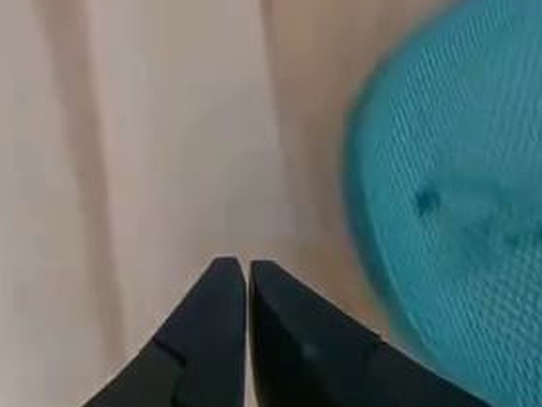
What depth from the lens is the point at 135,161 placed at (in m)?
0.156

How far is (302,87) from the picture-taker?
0.484 ft

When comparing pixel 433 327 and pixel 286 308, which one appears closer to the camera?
pixel 286 308

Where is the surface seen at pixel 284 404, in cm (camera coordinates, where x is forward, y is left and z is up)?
(8.0, -0.1, -2.5)

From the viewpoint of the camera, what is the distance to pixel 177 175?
0.153 m

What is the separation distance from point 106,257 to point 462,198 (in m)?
0.085

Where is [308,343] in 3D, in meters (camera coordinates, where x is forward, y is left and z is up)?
(0.075, -0.004, -0.016)

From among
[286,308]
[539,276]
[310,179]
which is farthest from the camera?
[310,179]

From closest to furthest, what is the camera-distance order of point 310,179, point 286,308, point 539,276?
point 286,308, point 539,276, point 310,179

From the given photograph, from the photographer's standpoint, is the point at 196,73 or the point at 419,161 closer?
the point at 419,161

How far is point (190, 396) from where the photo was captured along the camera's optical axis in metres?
0.063

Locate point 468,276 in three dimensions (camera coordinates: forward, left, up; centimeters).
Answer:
(12.3, -3.6, -1.3)

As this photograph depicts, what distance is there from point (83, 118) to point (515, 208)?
0.337ft

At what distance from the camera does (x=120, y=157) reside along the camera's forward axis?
0.515ft

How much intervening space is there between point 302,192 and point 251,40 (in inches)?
1.51

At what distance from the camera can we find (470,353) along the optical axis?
122mm

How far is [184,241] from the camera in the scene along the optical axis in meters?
0.152

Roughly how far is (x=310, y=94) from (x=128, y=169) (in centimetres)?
4.8

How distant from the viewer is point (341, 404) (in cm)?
6.3

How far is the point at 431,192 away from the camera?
4.95 inches

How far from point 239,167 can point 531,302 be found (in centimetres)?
6.7

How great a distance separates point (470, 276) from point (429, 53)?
0.145 ft

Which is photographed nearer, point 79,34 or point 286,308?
point 286,308
